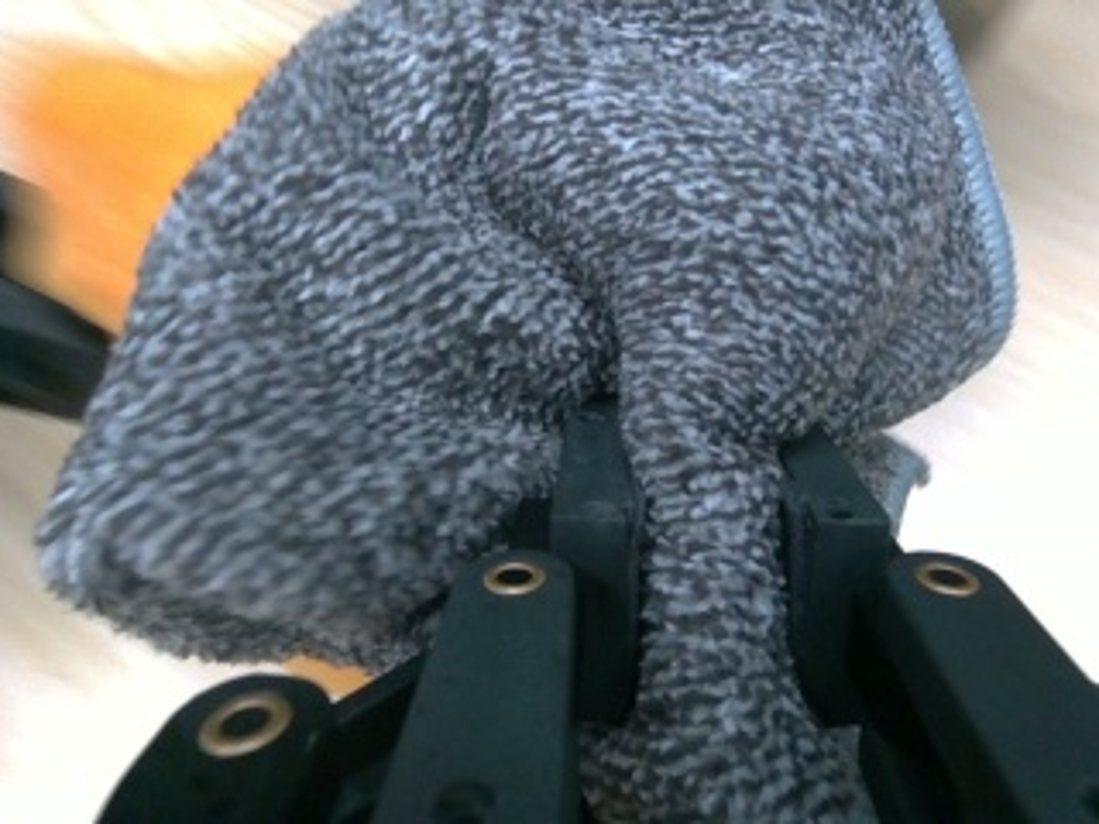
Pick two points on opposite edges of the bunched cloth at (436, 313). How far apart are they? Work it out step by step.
Real size ≈ 9.5 cm
Opposite edges: (155, 231), (857, 436)
Apparent size = √((857 - 155)² + (436 - 231)²) = 731 px
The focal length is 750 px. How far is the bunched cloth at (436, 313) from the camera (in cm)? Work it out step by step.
Distance = focal length · real size / apparent size = 750 · 9.5 / 731 = 9.7 cm
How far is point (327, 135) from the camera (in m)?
0.092
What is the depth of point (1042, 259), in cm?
23.1
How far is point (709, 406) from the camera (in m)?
0.084
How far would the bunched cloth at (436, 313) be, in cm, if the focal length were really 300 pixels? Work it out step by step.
Distance = focal length · real size / apparent size = 300 · 9.5 / 731 = 3.9 cm
